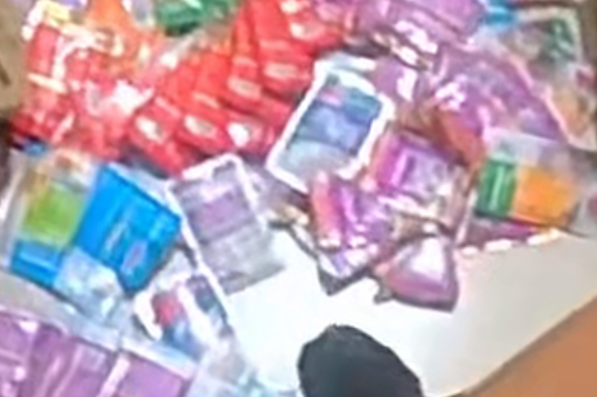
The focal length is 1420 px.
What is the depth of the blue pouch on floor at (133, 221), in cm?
151.1
